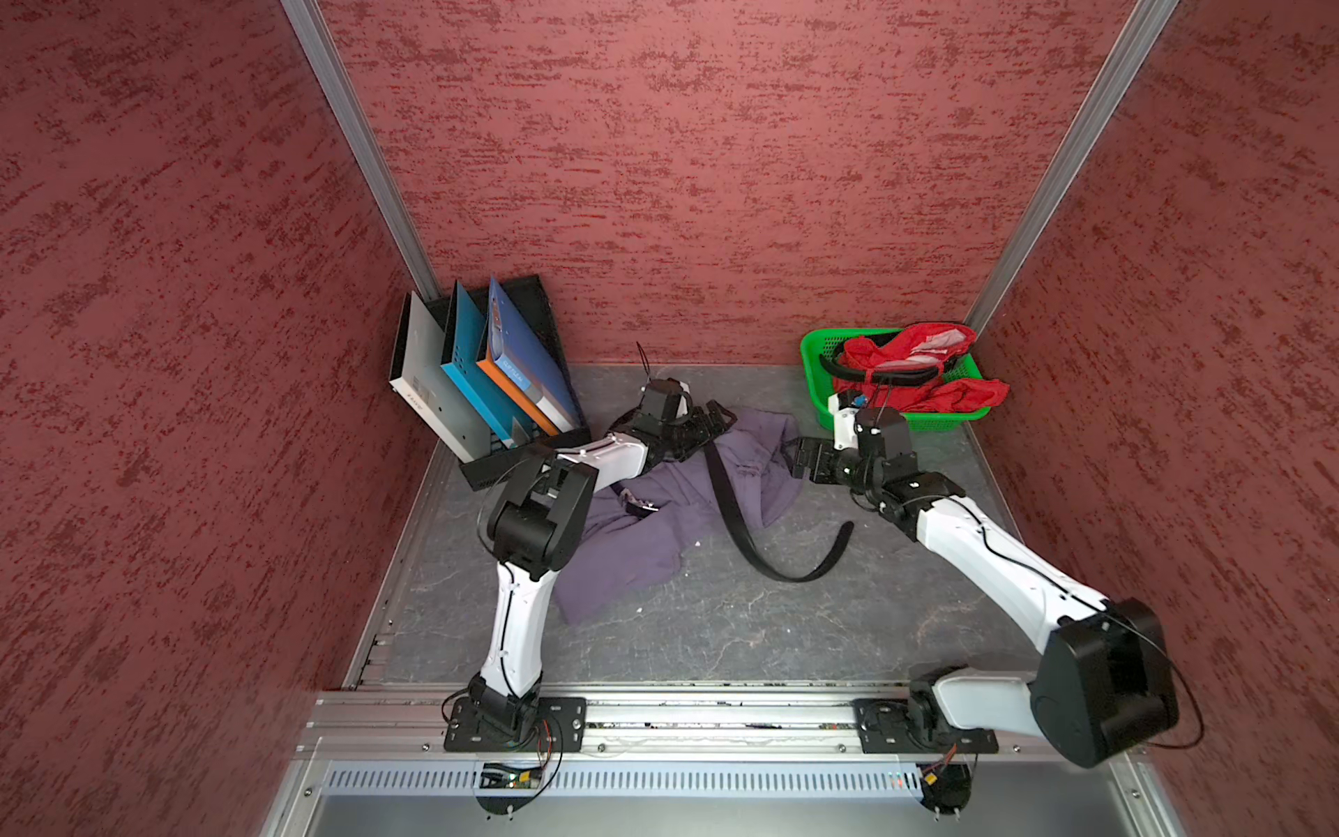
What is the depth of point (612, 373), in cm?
122.1
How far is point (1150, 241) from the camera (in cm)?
73.6
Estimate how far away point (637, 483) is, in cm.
97.5
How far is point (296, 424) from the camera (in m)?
0.728
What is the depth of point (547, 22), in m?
0.725
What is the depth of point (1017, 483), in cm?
102.4
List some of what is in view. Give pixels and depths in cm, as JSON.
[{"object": "grey white book", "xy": [418, 377], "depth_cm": 83.5}]
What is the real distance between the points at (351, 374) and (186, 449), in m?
0.301
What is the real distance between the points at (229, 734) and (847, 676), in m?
0.840
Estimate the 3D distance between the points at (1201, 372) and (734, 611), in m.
0.740
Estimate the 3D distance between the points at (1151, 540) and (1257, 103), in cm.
56.5
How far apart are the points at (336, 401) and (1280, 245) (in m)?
1.274
